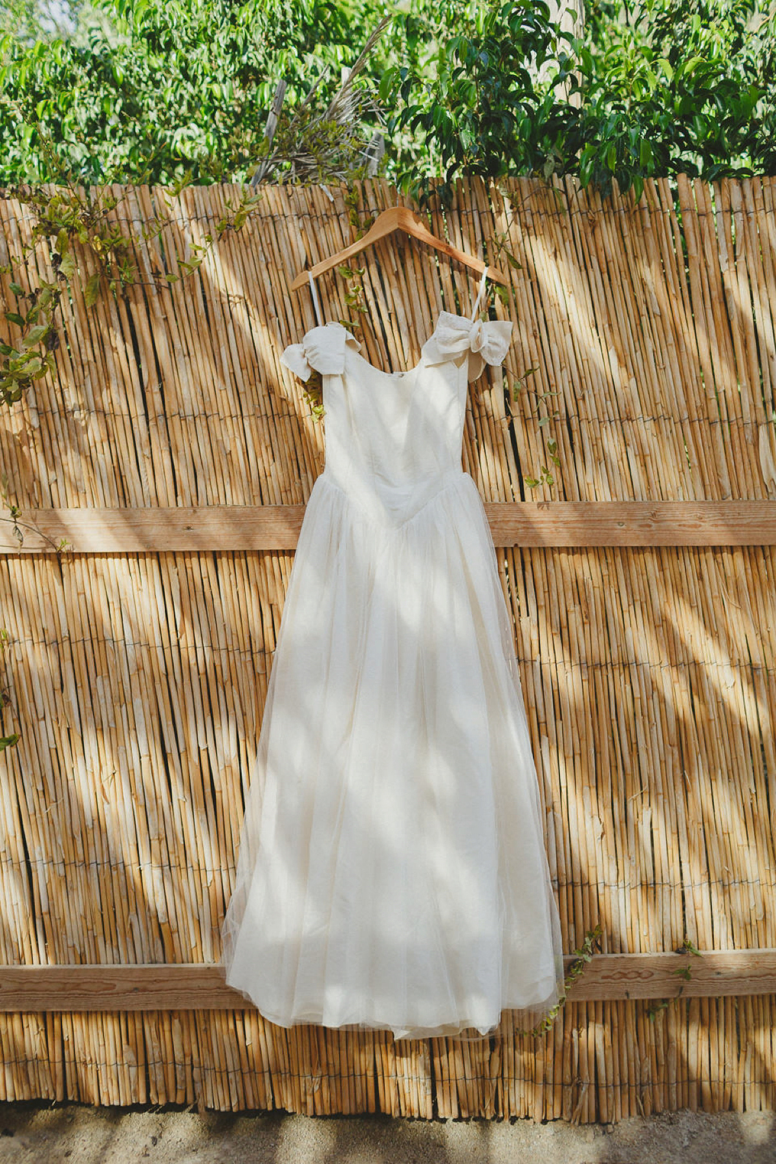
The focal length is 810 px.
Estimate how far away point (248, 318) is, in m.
1.791
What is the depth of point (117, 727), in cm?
182.0
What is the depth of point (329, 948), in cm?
151.5
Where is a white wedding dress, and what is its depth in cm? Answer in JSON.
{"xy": [397, 733], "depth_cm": 155.9}
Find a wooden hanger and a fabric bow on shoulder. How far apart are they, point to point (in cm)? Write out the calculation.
Wooden hanger: pixel (387, 227), depth ≈ 169.9 cm
Fabric bow on shoulder: pixel (469, 341), depth ≈ 165.9 cm
Gap across the image ≈ 30.2 cm
Depth gap = 169.9 - 165.9 = 4.0 cm
Distance = √(gap across the image² + depth gap²) = √(30.2² + 4.0²) = 30.5 cm
